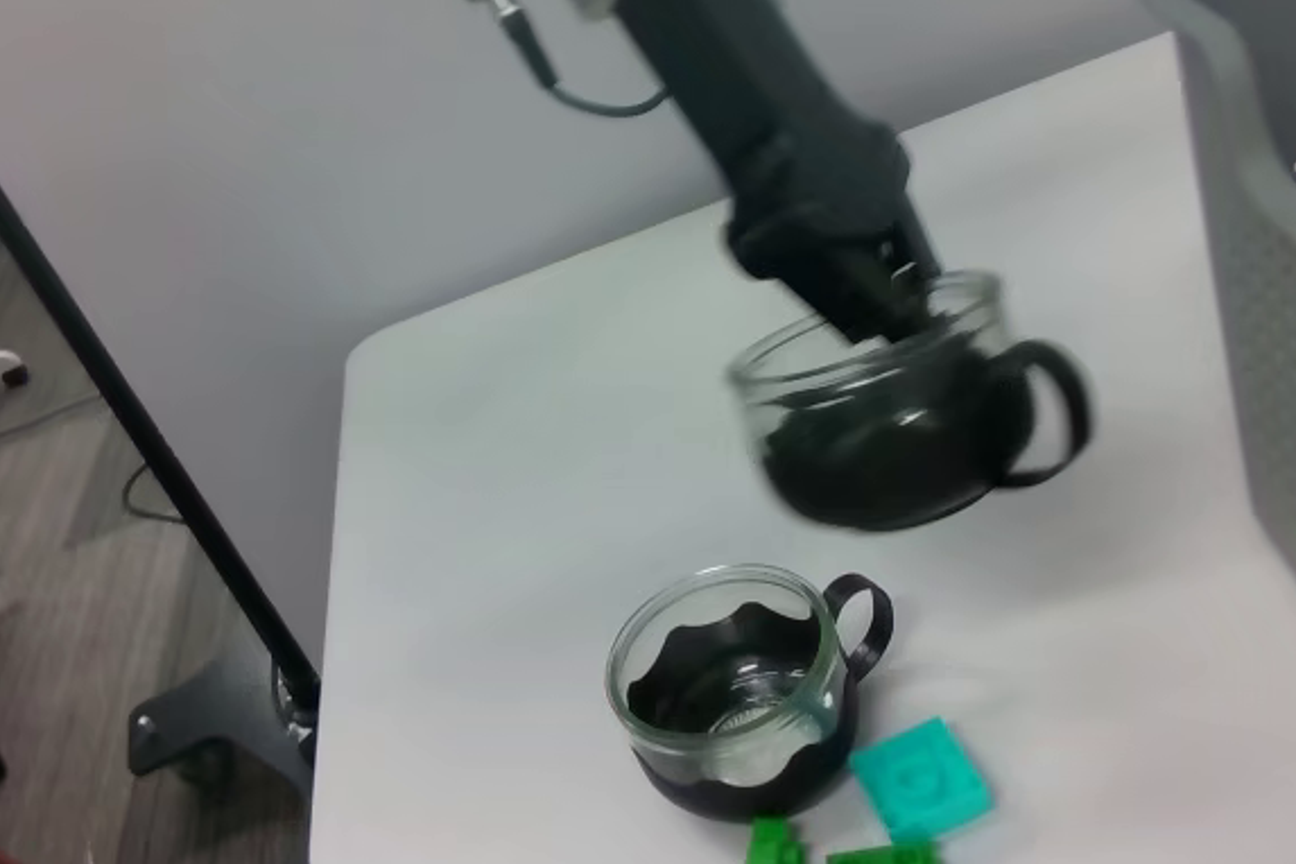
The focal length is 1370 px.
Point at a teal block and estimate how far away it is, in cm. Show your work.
Pixel: (926, 788)
Endpoints: (873, 807), (968, 759)
Span in the image = √((968 − 873)² + (807 − 759)²) = 106 px
Physical span ≈ 3.1 cm
Depth = focal length × physical span ÷ span in the image = 1370 × 3.1 ÷ 106 = 40.1 cm
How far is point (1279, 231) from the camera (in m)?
0.33
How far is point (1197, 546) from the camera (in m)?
0.46
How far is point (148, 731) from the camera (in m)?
1.55
